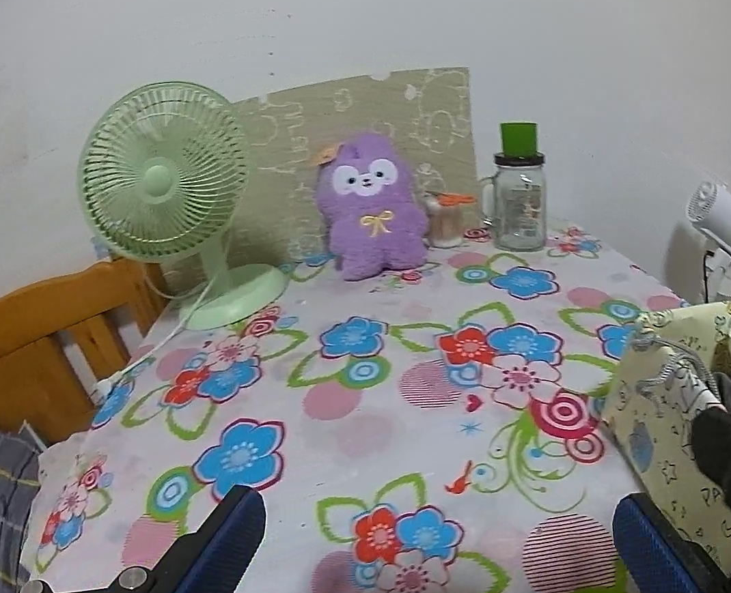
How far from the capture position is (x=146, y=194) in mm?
415

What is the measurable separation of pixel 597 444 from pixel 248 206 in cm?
60.5

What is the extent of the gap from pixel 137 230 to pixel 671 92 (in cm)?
91.1

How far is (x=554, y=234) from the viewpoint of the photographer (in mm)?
626

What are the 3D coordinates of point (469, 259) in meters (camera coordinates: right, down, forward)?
(0.144, -0.054, 0.579)

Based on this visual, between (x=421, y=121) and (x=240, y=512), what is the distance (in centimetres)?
64.4

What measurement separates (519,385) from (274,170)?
1.662 feet

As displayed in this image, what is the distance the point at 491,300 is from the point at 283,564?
351 mm

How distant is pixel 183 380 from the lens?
1.434ft

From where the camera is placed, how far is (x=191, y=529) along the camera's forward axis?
25.3cm

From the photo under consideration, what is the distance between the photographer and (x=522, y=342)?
376 mm

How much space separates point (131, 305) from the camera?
66.1cm

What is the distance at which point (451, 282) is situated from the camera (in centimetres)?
51.9

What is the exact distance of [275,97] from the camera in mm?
599

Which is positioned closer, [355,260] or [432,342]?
[432,342]

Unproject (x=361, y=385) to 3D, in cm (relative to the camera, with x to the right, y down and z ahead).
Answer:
(-0.5, 7.9, 36.6)

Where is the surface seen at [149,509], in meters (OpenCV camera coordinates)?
(-0.182, 0.158, 0.275)

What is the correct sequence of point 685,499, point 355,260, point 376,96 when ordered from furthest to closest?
point 376,96 → point 355,260 → point 685,499

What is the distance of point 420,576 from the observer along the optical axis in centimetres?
19.4

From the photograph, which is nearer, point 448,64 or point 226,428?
point 226,428

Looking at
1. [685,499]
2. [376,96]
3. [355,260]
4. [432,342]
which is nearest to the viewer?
[685,499]

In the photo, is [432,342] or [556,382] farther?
[432,342]

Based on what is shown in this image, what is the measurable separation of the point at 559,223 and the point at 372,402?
520 mm
